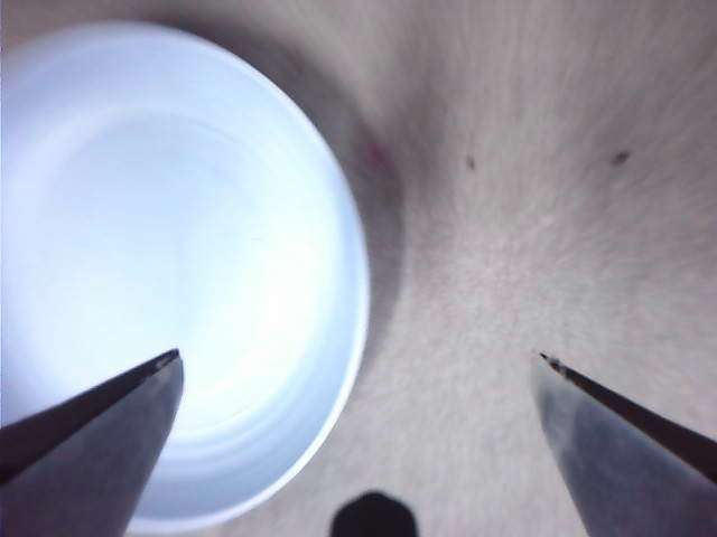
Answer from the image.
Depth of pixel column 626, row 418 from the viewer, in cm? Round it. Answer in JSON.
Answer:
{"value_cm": 10}
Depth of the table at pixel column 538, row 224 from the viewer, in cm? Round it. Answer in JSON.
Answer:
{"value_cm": 19}
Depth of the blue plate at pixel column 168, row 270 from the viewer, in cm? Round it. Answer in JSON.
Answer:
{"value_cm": 22}
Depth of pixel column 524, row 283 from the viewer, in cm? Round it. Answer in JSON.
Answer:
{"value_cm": 20}
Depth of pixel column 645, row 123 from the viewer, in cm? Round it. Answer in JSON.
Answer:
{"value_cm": 18}
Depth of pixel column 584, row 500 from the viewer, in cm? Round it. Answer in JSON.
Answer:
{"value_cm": 11}
